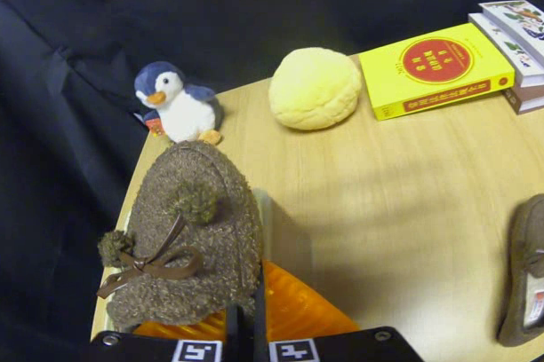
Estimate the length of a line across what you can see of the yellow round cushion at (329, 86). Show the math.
True size ~ 16.3 cm
Opposite edges: (268, 94), (364, 82)
Apparent size = sqrt((364 - 268)**2 + (94 - 82)**2) = 97 px
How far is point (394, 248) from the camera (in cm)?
32.2
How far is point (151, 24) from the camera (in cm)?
69.3
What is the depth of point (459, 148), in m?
0.359
